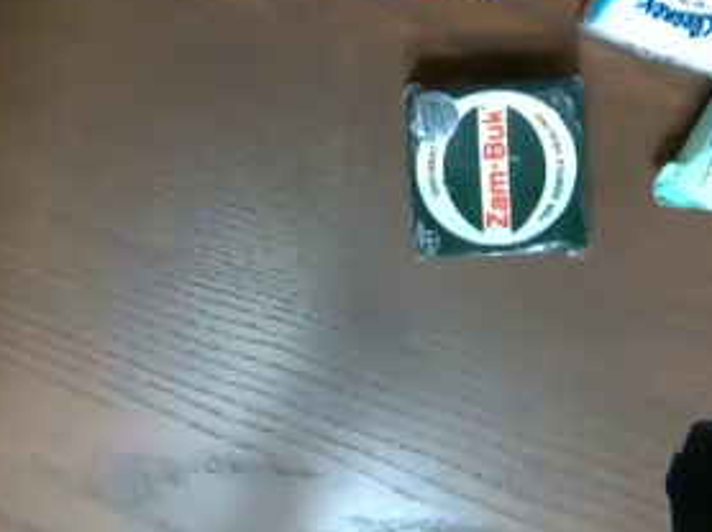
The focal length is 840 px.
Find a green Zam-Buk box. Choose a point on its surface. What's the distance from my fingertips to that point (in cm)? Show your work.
Where the fingertips would meet: pixel (256, 471), depth: about 9.5 cm
Green Zam-Buk box: pixel (498, 136), depth: about 29.3 cm
Ahead = object depth - fingertip depth = 29.3 - 9.5 = 19.8 cm
Right of the fingertips: about 8.3 cm
Down from the fingertips: about -4.8 cm
Straight-line distance = sqrt(ahead^2 + right^2 + down^2) = sqrt(19.8^2 + 8.3^2 + (-4.8)^2) = 22.0 cm
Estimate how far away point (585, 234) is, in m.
0.293
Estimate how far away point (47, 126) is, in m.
0.348
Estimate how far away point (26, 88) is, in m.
0.347
